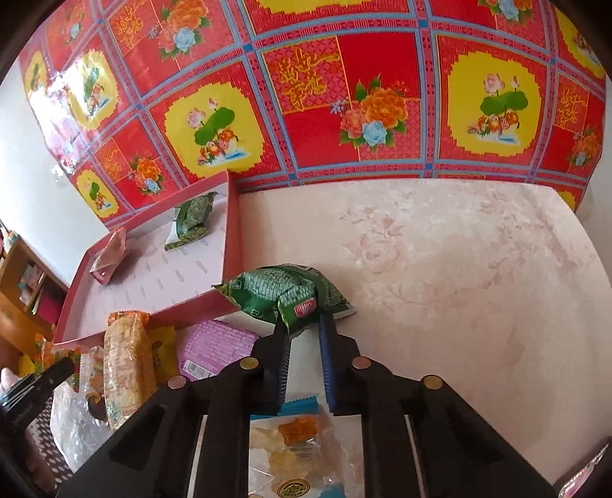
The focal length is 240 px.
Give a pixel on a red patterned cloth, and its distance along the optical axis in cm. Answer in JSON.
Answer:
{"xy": [344, 96], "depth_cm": 16.8}

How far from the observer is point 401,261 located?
0.514 feet

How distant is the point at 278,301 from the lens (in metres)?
0.11

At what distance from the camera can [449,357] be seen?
0.352 feet

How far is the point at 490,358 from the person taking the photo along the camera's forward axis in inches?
3.82

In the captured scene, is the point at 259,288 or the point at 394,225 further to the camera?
the point at 394,225

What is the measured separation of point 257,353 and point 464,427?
0.261ft

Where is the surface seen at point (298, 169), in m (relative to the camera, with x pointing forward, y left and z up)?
(0.238, 0.009, 0.093)

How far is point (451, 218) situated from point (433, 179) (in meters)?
0.06

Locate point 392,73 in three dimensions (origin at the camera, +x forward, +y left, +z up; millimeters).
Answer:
(142, -71, 152)

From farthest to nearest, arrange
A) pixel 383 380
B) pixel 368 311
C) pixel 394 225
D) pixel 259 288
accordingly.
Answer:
pixel 394 225
pixel 368 311
pixel 259 288
pixel 383 380

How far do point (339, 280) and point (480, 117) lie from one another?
204 mm

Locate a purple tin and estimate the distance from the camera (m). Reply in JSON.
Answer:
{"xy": [218, 345], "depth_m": 0.129}

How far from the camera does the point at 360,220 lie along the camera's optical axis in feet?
0.63

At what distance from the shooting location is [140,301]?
0.19 meters

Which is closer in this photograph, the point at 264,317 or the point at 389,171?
the point at 264,317

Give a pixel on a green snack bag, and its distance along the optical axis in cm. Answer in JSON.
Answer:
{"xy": [283, 295], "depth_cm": 11.4}

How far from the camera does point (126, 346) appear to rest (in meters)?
0.11

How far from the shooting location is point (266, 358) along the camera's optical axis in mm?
84

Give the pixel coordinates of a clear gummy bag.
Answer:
(302,448)

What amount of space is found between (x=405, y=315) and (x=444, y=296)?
0.03m
